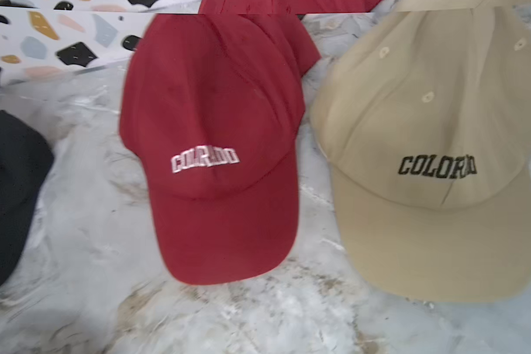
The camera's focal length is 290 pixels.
**When the red cap near (214, 106) is spotted after the tan cap near (429, 104) during a straight side-to-side glance across the photo, toward which side, left or right, is the glance moving?**
left

**Looking at this photo directly, which side of the picture is the tan cap near (429, 104) on, right or left?**
right

